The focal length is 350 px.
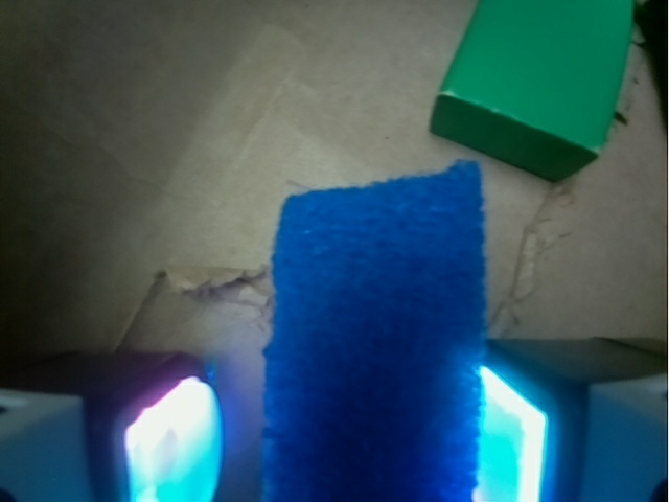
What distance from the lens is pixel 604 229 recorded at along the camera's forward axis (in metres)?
0.063

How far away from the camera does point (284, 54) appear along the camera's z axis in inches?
2.92

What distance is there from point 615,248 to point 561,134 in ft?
0.085

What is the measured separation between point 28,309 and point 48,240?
0.047 ft

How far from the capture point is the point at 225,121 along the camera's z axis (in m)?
0.073

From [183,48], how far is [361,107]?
39mm

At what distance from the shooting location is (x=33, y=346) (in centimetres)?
6.4

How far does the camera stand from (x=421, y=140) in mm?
69

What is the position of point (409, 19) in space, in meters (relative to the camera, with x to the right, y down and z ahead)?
(0.020, -0.052, 0.073)

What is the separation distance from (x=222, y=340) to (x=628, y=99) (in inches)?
3.90

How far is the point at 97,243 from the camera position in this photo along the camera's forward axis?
0.068 m

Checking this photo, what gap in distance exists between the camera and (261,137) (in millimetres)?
72

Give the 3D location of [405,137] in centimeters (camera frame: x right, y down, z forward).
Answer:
(1.7, -2.4, 6.9)

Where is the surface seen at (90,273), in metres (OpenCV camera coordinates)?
(-0.046, 0.004, 0.068)

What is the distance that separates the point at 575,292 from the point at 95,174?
0.311ft

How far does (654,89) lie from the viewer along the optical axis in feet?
0.213

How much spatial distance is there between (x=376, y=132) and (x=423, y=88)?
1.4cm

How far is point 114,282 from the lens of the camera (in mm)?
69
